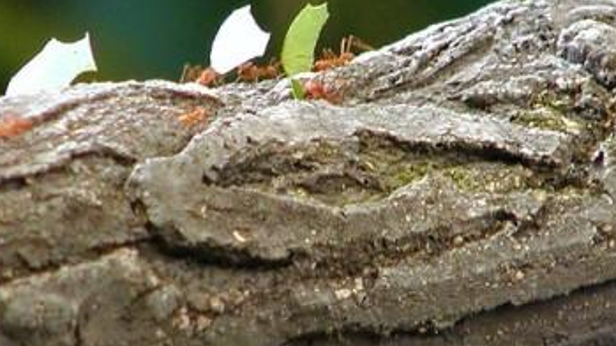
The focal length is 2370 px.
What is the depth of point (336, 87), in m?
0.32
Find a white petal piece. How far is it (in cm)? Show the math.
Pixel: (53, 67)
Edges: (7, 90), (90, 48)
Size in pixels = √((90 - 7)² + (90 - 48)²) = 93 px
Real size ≈ 1.3 cm
Depth = focal length · real size / size in pixels = 2370 · 1.3 / 93 = 33.1 cm
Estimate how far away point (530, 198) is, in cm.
30.8
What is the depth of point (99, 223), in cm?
28.4
